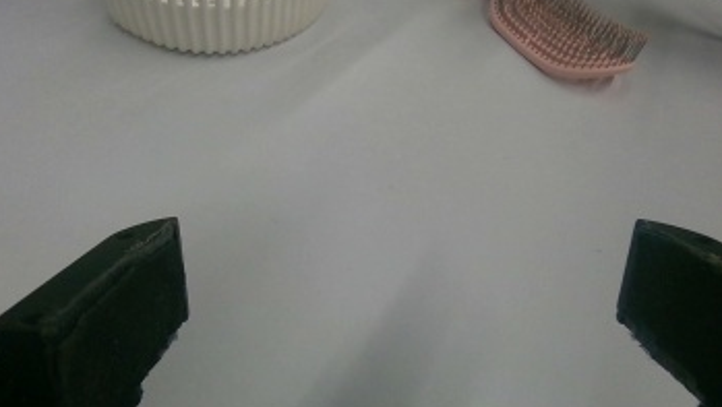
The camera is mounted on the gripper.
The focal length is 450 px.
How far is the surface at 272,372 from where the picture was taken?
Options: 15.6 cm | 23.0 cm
15.6 cm

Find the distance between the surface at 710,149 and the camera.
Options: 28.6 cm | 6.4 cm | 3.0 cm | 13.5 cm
28.6 cm

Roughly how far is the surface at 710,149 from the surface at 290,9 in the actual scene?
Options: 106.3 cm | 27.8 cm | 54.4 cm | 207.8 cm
27.8 cm

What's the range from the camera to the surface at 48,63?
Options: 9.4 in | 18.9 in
9.4 in

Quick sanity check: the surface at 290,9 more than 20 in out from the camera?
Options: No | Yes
No

